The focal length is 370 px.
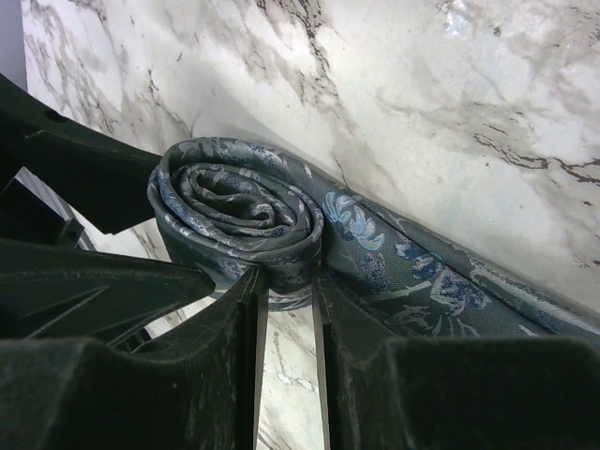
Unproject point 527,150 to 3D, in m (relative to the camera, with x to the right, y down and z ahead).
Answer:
(0.062, -0.021, 0.101)

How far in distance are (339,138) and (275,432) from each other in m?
0.19

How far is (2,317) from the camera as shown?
0.13 meters

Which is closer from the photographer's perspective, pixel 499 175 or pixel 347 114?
pixel 499 175

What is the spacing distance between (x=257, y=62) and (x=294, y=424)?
19.3 centimetres

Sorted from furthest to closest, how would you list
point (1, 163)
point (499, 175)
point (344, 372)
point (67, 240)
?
1. point (67, 240)
2. point (1, 163)
3. point (499, 175)
4. point (344, 372)

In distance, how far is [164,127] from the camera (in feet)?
0.75

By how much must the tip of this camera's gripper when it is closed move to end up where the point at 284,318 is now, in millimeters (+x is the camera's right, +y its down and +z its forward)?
(-4, 28, 43)

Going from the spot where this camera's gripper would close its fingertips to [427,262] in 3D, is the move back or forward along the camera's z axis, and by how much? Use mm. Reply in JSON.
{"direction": "back", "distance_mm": 29}

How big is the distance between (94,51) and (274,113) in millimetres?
195

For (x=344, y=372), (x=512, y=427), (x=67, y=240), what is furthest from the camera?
(x=67, y=240)

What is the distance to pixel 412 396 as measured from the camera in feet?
0.11

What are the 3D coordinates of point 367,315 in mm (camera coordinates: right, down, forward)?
(16, 22, 92)

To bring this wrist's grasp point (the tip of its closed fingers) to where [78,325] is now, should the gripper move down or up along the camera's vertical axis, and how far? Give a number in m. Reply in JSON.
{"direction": "down", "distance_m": 0.018}

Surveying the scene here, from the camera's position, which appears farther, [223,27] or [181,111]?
[181,111]

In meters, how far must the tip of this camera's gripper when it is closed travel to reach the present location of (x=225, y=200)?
0.04

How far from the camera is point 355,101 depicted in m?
0.13

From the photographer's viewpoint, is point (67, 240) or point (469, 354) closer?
point (469, 354)

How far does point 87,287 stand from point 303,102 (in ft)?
0.35

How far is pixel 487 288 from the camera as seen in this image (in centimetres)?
11.2

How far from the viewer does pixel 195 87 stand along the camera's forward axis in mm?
196

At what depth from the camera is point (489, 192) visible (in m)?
0.11

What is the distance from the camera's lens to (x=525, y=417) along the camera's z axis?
29mm

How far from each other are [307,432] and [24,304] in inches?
6.06

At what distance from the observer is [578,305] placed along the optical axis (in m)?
0.10

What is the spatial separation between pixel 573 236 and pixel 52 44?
16.03 inches

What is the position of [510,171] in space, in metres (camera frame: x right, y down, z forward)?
(0.060, -0.016, 0.105)
